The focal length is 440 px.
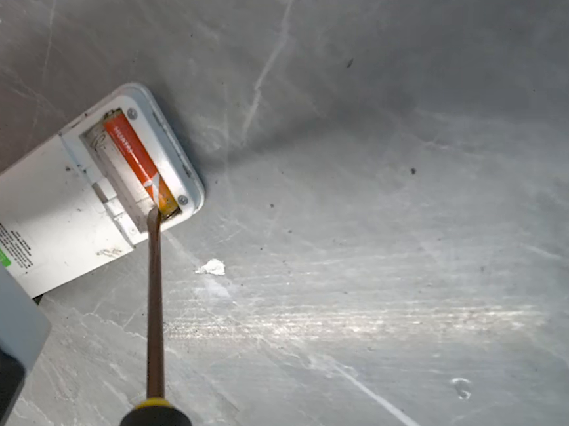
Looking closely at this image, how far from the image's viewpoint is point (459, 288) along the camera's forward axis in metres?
0.179

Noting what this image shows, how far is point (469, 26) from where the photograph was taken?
0.523ft

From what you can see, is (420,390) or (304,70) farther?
(420,390)

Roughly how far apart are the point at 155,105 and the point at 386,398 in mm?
145

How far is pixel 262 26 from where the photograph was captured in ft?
0.544

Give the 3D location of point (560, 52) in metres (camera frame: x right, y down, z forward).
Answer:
(0.074, -0.041, 0.159)

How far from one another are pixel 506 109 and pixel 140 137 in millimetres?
118

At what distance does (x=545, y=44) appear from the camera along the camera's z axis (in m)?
0.159

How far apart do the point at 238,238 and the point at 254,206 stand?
1.5cm

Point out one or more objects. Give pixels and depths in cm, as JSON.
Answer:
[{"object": "table", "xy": [494, 82], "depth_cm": 16.2}, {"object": "screwdriver", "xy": [156, 314], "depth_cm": 12.7}]

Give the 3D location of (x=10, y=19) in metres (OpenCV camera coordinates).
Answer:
(-0.119, -0.081, 0.177)

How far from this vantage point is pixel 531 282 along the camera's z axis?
17.5cm

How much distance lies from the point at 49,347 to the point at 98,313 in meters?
0.044

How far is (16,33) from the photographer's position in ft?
0.584

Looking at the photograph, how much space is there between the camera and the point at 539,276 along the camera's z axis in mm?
174

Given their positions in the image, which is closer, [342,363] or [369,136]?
[369,136]

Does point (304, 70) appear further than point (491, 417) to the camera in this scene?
No

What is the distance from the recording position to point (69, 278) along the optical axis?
0.186 meters
